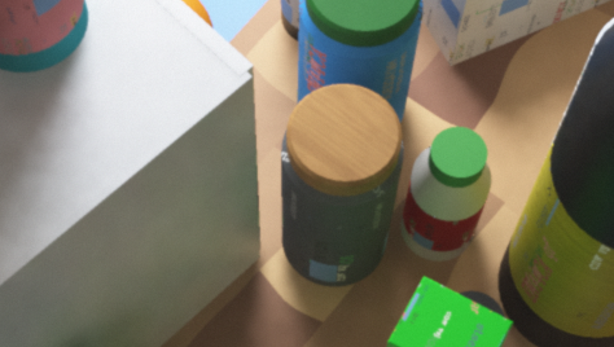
**How far back from the lens is the jar at pixel 360,21?**
Approximately 63.3 cm

**Work out how far the jar at pixel 360,21 is from point 157,40.**
Approximately 13.8 cm

**How far is point 157,40 from me, looking through this camera?**
Approximately 53.4 cm

**Is point 612,170 less than 24 cm out from the lens? Write 1 for yes and 0 for no.**
0

**Point 561,148 — depth?**
Approximately 55.0 cm

